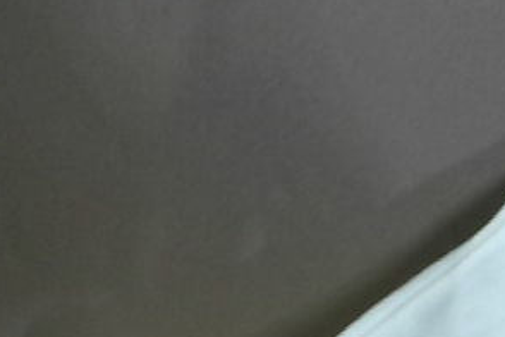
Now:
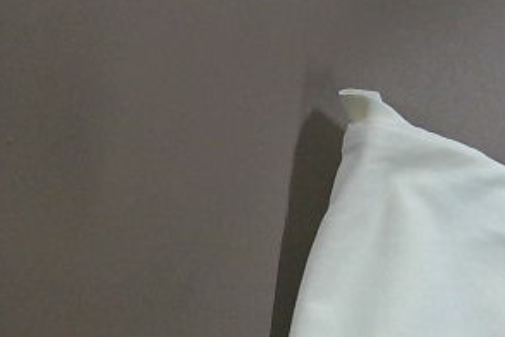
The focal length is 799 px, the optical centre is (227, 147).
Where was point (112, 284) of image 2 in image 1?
out of view
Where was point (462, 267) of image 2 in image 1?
out of view
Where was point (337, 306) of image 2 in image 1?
out of view
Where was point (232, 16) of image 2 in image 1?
out of view
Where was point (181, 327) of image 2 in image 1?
out of view
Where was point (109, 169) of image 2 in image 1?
out of view
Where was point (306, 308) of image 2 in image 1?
out of view
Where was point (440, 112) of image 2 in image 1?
out of view
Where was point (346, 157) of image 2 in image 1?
out of view
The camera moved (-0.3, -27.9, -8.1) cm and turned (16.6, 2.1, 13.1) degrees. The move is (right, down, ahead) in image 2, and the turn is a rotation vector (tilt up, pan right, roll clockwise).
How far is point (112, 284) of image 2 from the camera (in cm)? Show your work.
Match in image 1: out of view, so can't triangulate
Depth by eye ≈ 31.7 cm
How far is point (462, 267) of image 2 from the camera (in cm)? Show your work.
Match in image 1: out of view, so can't triangulate
Depth by eye ≈ 34.9 cm
